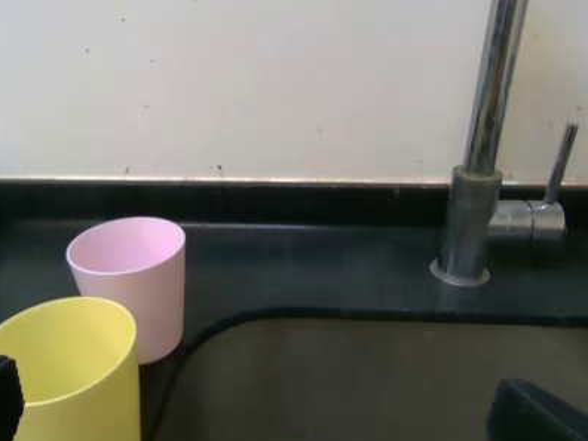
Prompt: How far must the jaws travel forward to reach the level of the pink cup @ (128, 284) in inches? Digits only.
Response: 6.7

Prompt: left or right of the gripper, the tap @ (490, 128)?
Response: right

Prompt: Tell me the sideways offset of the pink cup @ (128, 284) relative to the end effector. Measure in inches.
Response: left by 3.1

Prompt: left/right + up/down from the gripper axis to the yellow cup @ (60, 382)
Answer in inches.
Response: left by 4.4 / down by 5.1

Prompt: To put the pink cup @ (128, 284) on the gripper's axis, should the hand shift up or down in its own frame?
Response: down

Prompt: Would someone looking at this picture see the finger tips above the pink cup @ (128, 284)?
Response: no

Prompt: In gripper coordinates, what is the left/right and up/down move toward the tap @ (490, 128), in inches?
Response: right by 6.6 / down by 1.2

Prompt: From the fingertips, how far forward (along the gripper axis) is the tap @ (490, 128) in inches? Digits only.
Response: 11.0

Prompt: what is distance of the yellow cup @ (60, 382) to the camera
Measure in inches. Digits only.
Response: 10.6

